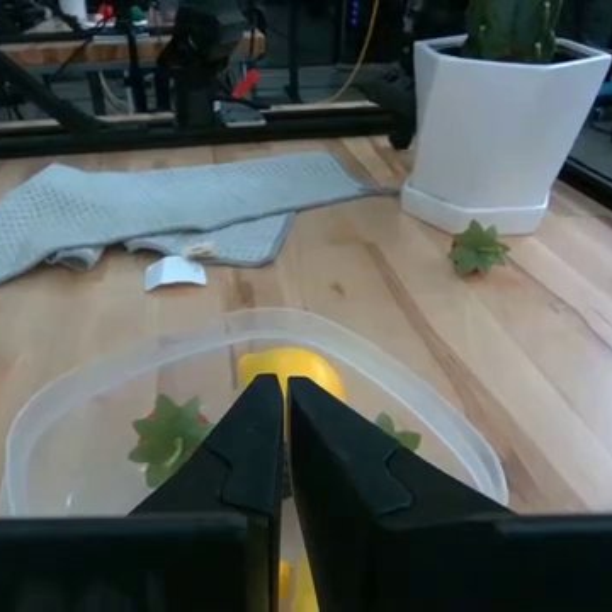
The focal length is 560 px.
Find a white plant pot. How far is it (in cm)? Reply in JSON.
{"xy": [502, 109], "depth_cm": 40.5}
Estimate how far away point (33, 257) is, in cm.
43.2
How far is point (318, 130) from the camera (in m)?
0.717
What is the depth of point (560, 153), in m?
0.435
